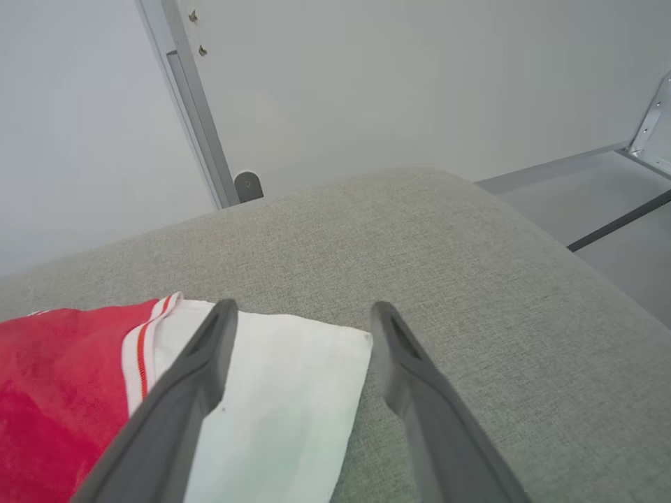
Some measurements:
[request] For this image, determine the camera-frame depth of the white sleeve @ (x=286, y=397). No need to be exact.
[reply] about 18 centimeters
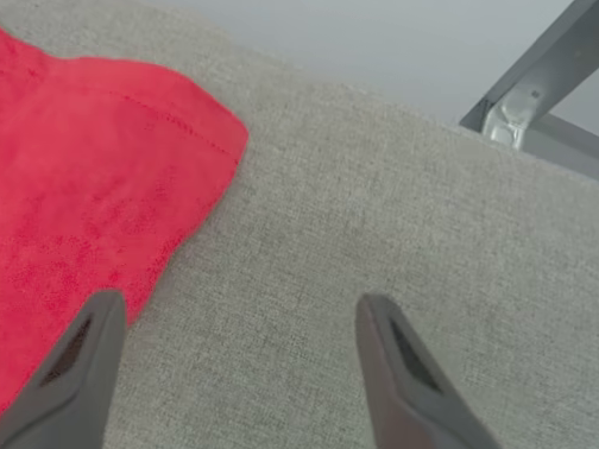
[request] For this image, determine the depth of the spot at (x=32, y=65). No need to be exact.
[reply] about 22 centimeters
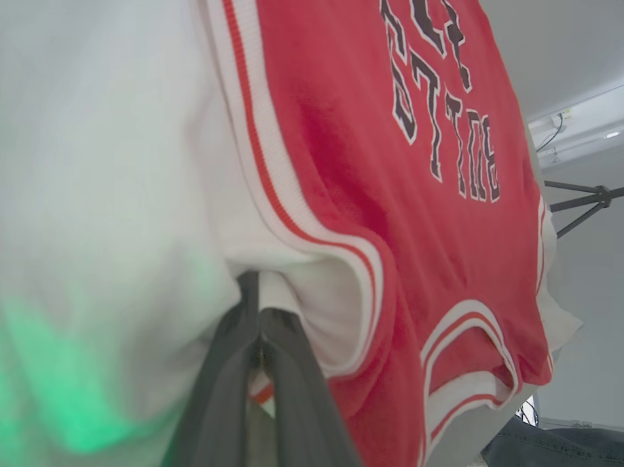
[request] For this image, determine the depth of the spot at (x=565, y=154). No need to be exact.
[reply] about 146 centimeters
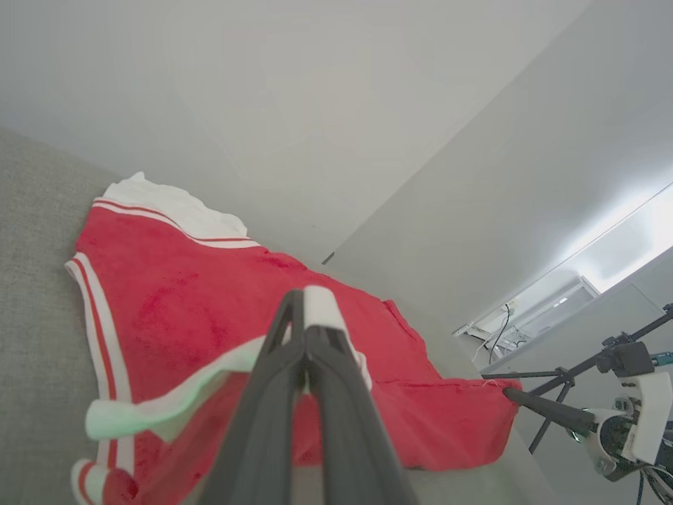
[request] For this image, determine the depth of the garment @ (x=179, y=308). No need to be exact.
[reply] about 23 centimeters
